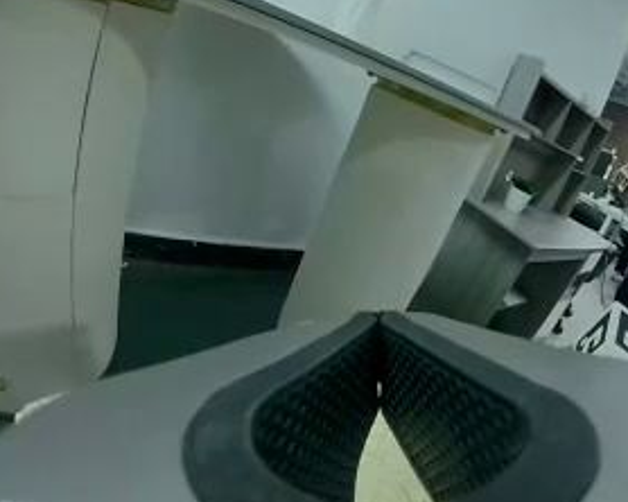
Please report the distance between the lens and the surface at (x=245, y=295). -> 110.1 centimeters
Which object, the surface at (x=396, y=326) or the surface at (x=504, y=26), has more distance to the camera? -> the surface at (x=504, y=26)
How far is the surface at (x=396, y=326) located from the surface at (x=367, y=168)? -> 57.2 centimeters
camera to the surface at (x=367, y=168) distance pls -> 64.3 centimeters
